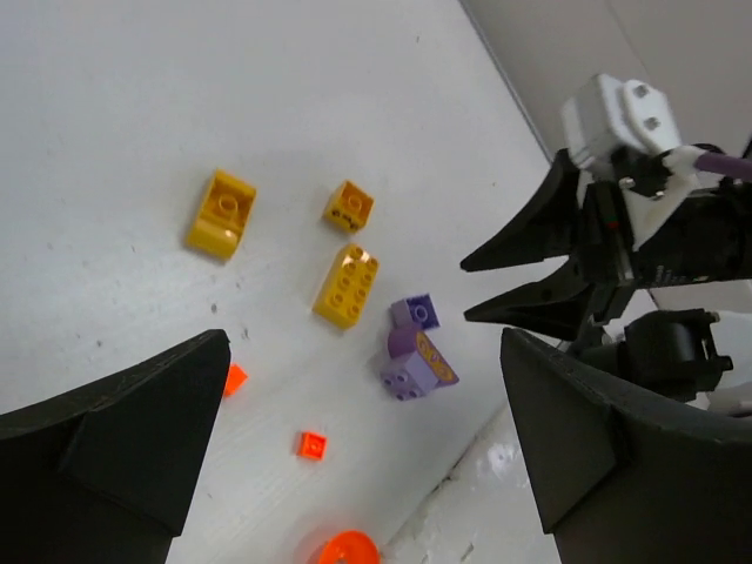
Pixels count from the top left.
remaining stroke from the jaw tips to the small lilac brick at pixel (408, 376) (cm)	9.0
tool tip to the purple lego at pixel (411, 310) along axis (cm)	15.2
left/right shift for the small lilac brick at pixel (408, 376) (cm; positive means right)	2.8
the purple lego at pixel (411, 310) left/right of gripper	right
